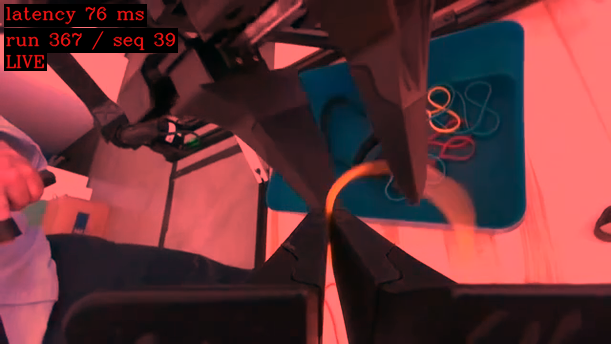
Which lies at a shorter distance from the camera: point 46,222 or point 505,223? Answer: Point 505,223
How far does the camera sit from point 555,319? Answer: 0.035 metres
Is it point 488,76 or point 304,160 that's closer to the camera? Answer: Point 304,160
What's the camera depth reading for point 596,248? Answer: 0.234 metres
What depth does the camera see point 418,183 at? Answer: 0.104 metres
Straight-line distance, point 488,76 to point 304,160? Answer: 0.289 metres
